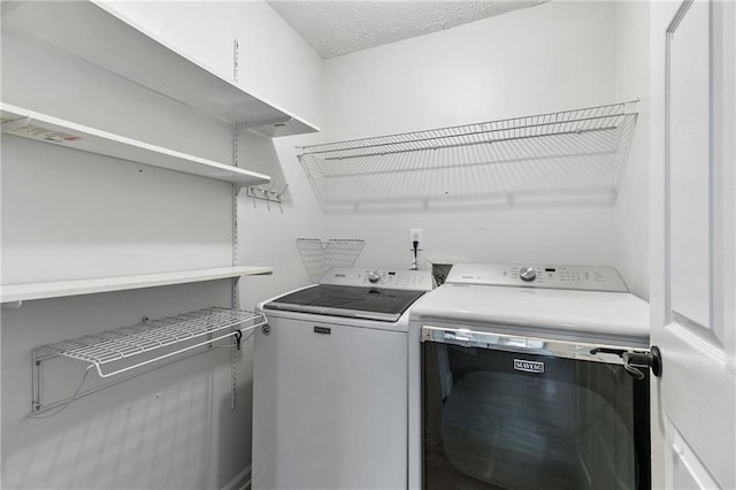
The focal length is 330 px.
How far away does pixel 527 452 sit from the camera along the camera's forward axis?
42.3 inches

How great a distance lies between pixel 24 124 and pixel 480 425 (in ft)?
5.15

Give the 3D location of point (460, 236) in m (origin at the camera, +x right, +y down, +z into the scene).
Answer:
(0.57, -0.05, 2.00)

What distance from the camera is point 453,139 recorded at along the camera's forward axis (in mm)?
2029

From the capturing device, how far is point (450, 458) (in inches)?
46.4

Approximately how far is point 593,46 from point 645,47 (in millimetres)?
611

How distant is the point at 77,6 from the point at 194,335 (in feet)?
3.13

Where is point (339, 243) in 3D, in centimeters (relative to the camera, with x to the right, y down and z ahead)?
(-20, -1, 233)

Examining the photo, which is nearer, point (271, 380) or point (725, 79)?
point (725, 79)

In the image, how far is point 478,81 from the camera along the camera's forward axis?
1.96 m

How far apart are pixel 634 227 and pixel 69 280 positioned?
2.08 m

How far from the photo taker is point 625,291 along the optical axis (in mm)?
1460

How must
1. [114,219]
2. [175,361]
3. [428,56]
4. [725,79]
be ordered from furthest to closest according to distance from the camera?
[428,56]
[175,361]
[114,219]
[725,79]

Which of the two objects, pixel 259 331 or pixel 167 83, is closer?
pixel 167 83

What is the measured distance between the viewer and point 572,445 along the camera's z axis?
1.02 m

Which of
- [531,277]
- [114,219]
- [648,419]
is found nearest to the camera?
[648,419]

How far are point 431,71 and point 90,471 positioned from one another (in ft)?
8.14

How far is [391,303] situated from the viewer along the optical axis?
147cm

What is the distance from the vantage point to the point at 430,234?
2068 mm

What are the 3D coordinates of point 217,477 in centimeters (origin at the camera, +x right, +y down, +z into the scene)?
(-71, 110, 154)

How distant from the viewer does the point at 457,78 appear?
2.02 metres

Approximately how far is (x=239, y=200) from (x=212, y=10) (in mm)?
836
